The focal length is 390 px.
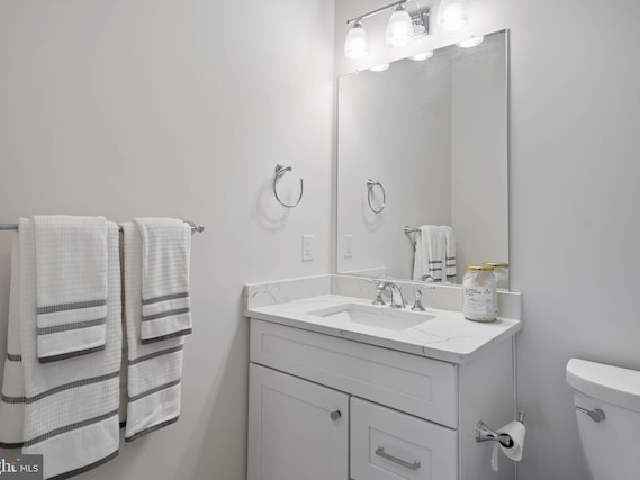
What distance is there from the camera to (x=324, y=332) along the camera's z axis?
134 centimetres

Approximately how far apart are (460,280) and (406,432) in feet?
2.29

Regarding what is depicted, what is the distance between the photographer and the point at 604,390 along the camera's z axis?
110cm

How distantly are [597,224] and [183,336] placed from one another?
1.43 metres

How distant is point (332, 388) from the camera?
4.35 feet

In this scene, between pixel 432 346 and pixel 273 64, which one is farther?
pixel 273 64

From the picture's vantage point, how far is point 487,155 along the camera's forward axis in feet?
5.07

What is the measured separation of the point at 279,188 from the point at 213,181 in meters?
0.34

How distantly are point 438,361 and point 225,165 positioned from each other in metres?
1.03

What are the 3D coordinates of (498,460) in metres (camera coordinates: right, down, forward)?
(0.60, 0.74, 1.33)

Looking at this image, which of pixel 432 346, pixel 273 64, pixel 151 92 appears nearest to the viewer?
pixel 432 346

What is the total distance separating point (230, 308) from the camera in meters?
1.55

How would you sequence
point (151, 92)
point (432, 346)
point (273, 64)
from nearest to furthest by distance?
point (432, 346), point (151, 92), point (273, 64)

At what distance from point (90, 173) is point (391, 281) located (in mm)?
1255

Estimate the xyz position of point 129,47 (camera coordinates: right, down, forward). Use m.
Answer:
(-0.61, -0.61, 1.27)

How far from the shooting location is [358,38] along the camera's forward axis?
183 cm

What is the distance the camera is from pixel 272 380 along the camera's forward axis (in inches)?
59.4

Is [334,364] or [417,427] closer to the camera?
[417,427]

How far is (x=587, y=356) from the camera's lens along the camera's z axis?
1.31 m

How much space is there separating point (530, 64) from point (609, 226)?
0.65 meters

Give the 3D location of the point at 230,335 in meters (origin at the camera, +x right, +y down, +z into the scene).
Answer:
(-0.35, 0.38, 1.56)

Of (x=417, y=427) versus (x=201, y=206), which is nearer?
(x=417, y=427)

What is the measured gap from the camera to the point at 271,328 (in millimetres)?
1527
